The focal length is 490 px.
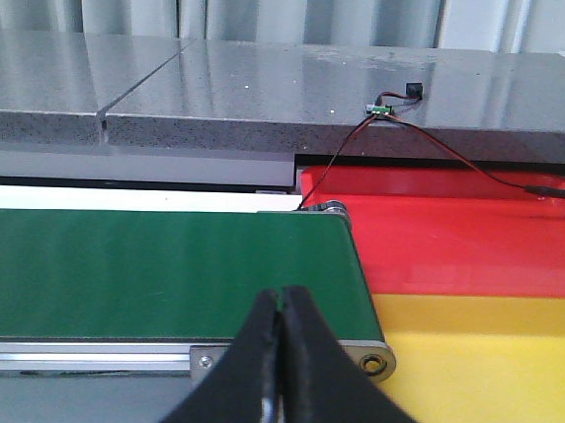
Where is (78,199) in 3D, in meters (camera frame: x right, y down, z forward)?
(-0.242, -0.014, 0.579)

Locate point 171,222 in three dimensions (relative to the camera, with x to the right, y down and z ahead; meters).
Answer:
(-0.088, 0.009, 0.385)

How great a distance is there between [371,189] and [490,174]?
13.9 centimetres

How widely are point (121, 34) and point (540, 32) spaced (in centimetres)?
98.5

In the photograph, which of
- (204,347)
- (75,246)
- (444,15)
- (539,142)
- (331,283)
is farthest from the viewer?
(444,15)

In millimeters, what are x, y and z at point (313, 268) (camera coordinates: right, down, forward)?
(21, 39, 337)

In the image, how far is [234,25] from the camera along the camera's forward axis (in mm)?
1164

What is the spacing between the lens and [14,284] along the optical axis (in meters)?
0.310

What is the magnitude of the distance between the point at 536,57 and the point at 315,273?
0.950m

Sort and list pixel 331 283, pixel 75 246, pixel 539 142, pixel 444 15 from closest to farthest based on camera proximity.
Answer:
pixel 331 283, pixel 75 246, pixel 539 142, pixel 444 15

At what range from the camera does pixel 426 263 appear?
0.466 meters

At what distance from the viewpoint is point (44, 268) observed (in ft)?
1.067

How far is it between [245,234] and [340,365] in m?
0.295

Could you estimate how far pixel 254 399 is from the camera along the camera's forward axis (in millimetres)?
71

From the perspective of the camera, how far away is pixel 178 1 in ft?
3.698

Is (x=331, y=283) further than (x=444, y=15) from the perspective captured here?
No

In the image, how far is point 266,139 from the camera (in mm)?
557

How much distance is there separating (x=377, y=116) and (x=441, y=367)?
0.995ft

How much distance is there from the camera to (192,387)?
0.278m

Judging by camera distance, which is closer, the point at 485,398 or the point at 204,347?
the point at 204,347

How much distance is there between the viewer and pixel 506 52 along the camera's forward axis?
3.555 ft

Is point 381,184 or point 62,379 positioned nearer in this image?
point 62,379

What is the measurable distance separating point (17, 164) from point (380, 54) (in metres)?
0.707
